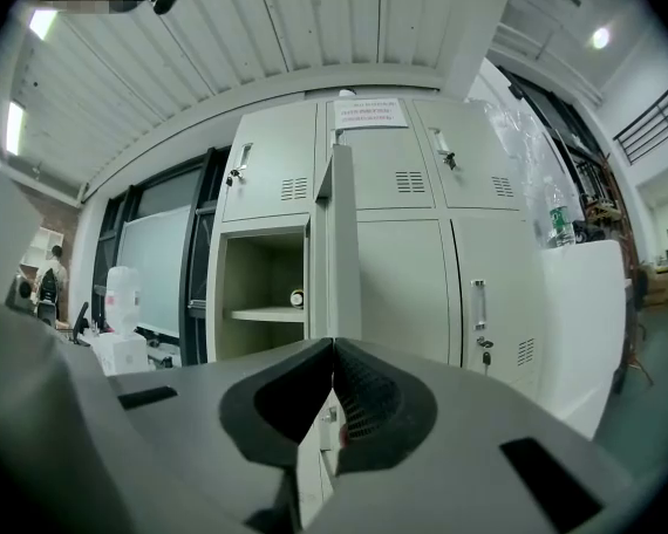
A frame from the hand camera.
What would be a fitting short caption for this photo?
Gripper facing metal lockers
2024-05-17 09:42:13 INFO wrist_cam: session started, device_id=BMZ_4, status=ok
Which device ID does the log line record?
BMZ_4
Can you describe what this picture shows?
A wide-angle view past a gripper's jaws shows a bank of pale metal lockers with one door open, in a bright room with a white ribbed ceiling and dark-framed windows.
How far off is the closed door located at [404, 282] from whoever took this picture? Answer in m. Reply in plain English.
I'd estimate 0.358 metres.
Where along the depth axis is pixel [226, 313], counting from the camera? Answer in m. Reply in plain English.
It's 0.431 metres away.
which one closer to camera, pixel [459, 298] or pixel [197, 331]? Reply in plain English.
Pixel [459, 298], by the look of it.
